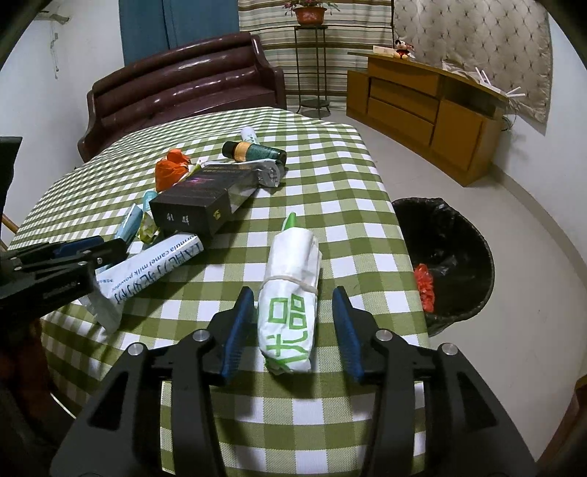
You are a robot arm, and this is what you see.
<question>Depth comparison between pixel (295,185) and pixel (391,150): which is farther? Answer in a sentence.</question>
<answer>I'd go with pixel (391,150).</answer>
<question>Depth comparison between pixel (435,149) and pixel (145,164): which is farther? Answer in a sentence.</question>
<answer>I'd go with pixel (435,149).</answer>
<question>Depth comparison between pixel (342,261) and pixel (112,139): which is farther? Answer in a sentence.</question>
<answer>I'd go with pixel (112,139).</answer>
